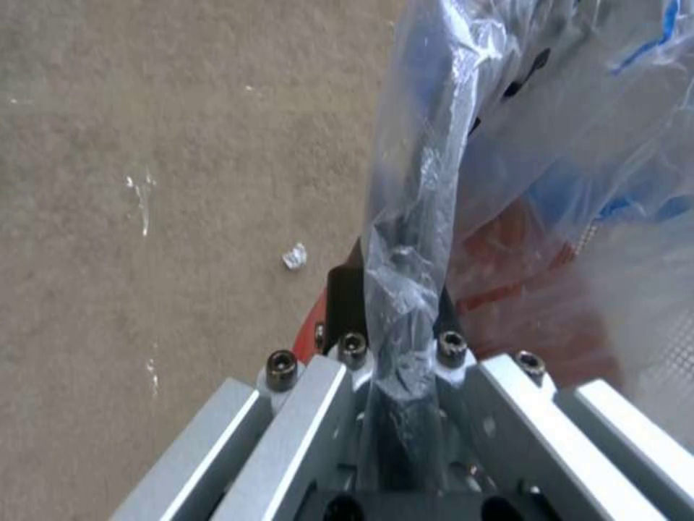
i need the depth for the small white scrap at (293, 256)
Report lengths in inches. Roughly 20.2 in from the viewpoint.
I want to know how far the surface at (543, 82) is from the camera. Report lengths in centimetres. Somewhere near 14.0 cm.
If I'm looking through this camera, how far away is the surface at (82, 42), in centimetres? It's about 49.6 cm away.
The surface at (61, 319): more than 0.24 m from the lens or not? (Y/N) Y.
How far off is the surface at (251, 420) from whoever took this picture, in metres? Estimated at 0.079 m.
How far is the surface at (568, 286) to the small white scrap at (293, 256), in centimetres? Looks like 37.8 cm.
